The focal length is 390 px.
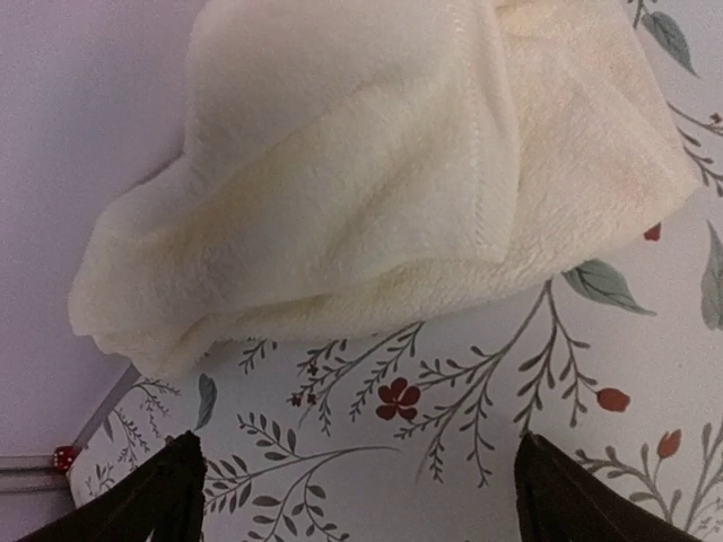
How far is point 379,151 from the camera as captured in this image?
4.00 inches

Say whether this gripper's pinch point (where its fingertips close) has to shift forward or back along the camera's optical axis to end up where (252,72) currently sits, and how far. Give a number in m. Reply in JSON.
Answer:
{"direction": "back", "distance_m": 0.023}

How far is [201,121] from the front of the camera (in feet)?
0.232

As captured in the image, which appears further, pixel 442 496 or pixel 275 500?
pixel 275 500

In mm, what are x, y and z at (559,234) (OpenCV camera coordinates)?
(57, -9, 98)

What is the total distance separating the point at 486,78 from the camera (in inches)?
3.54

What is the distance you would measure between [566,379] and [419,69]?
93 millimetres

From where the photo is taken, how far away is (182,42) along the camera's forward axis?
99mm

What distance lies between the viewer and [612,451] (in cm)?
8.3

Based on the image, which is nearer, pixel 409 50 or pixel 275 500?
pixel 409 50

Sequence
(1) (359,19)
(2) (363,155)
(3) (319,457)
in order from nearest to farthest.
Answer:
(1) (359,19), (2) (363,155), (3) (319,457)

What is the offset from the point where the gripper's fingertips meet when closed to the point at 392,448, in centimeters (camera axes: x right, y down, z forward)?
(1.1, 0.7, 2.1)

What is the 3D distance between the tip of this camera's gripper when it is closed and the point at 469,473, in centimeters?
3.6

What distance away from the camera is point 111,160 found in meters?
0.116

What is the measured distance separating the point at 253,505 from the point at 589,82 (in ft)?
0.619

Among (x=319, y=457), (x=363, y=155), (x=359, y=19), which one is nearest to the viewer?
(x=359, y=19)

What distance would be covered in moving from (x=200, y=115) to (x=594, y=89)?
0.316ft

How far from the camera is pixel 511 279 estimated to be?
0.106 metres

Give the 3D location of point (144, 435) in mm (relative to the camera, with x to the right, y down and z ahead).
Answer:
(-118, 94, 177)

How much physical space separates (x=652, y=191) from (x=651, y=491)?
85 mm

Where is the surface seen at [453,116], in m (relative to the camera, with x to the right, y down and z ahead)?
(0.025, -0.040, 0.096)

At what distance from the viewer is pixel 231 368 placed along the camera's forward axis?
15.4 cm

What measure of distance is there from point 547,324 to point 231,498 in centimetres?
14.4

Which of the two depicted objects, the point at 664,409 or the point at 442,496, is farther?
the point at 442,496

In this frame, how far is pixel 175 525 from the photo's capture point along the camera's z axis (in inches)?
2.99

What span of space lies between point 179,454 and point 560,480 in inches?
3.53

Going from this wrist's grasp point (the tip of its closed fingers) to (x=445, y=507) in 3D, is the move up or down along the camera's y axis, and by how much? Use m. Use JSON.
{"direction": "down", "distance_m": 0.024}
